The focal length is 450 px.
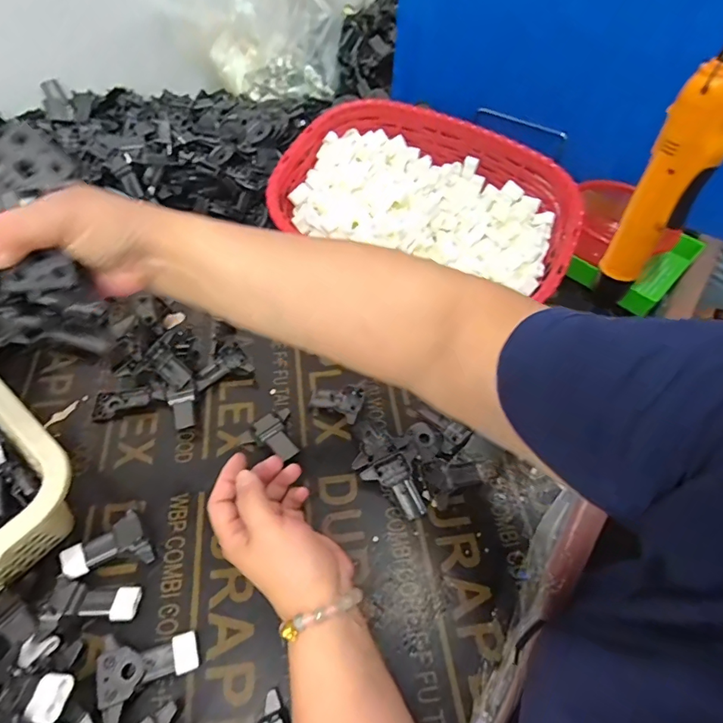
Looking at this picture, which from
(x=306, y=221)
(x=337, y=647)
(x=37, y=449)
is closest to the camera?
(x=337, y=647)

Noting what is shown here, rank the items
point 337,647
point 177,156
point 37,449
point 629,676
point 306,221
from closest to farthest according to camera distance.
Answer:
point 629,676, point 337,647, point 37,449, point 306,221, point 177,156

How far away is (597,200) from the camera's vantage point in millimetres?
628

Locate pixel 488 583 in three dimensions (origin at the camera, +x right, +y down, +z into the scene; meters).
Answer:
(0.108, 0.190, 0.388)

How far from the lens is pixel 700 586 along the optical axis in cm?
19.0

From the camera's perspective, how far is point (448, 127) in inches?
23.18

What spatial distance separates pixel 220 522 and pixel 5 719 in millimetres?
156

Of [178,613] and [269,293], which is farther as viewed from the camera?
[178,613]

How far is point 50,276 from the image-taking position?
0.275 metres

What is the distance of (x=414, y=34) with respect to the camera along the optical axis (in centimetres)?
75.0

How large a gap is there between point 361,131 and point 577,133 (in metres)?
0.380

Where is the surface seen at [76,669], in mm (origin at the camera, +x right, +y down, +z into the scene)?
(-217, 234, 345)

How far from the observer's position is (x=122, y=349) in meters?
0.513

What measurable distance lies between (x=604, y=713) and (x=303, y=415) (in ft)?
1.113

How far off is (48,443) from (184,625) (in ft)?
0.586

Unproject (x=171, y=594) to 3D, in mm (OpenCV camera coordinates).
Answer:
(-159, 195, 379)

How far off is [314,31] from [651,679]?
0.876 metres

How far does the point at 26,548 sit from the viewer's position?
1.157 ft

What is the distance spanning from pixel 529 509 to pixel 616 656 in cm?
21.4

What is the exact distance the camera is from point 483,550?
15.92 inches

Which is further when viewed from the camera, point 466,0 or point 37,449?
point 466,0

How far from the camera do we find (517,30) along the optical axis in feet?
1.982
